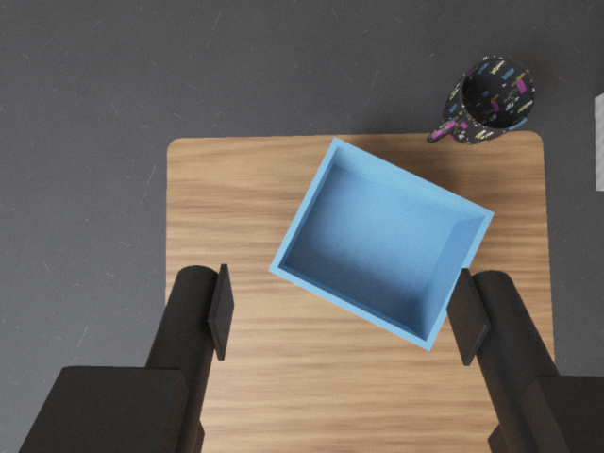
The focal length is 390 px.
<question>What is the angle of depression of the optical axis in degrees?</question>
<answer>86 degrees.</answer>
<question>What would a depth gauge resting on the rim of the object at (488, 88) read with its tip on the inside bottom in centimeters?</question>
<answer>7.2cm.</answer>
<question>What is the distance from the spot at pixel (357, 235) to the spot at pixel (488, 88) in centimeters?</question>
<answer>23.2cm.</answer>
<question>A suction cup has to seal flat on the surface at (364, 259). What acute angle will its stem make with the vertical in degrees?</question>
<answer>0 degrees.</answer>
